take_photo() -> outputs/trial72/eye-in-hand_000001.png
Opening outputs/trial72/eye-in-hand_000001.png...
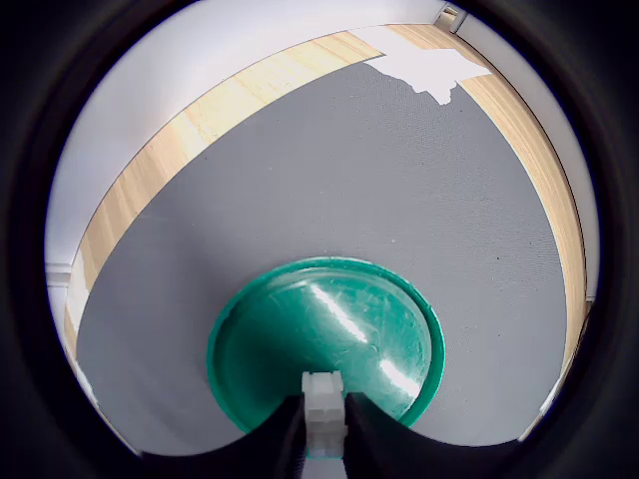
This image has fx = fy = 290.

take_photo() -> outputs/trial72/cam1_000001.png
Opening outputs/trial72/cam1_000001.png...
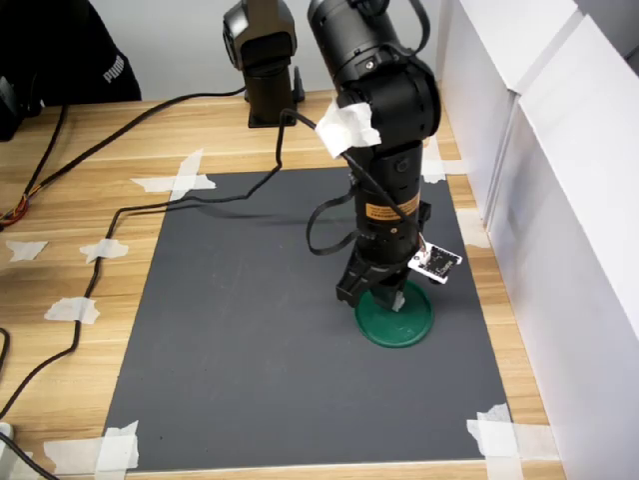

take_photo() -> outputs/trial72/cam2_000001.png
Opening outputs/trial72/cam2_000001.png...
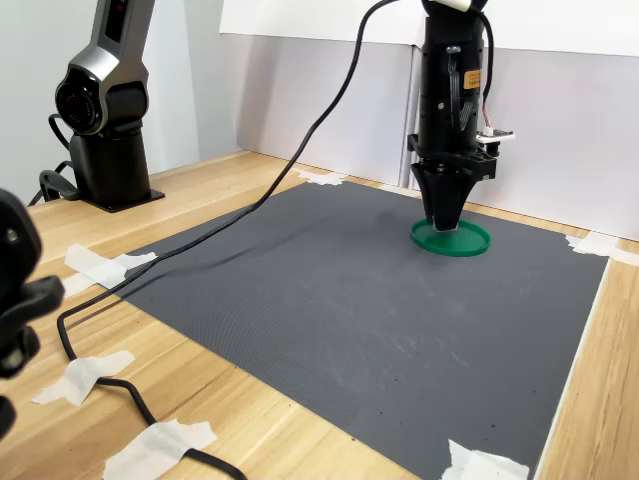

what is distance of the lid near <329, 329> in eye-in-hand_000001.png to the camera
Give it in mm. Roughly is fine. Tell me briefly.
90 mm, roughly.
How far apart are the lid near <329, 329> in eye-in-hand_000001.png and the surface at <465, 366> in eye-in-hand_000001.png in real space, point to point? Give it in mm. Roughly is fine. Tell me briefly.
65 mm or so.
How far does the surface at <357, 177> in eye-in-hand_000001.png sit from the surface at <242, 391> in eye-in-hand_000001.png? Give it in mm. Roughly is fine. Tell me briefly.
Somewhere around 89 mm.
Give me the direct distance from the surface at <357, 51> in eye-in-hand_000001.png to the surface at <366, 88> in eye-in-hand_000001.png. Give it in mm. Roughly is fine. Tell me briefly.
~33 mm
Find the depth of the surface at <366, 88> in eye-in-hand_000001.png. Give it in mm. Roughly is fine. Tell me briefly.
Estimated at 104 mm.
